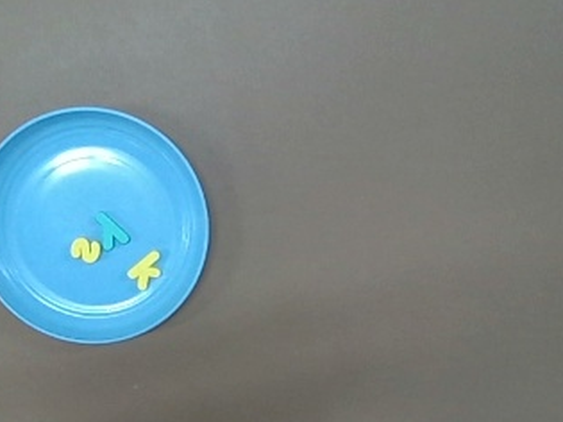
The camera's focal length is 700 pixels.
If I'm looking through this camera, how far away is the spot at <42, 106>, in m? Measured from the camera, the spot at <42, 106> is 0.577m away.
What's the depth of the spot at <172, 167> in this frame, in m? The range from the camera to the spot at <172, 167> is 0.582m.
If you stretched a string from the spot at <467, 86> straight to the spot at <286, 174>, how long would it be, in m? The distance of the spot at <467, 86> from the spot at <286, 174> is about 0.170m.
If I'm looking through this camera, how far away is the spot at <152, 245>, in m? The camera sees the spot at <152, 245> at a depth of 0.589m.
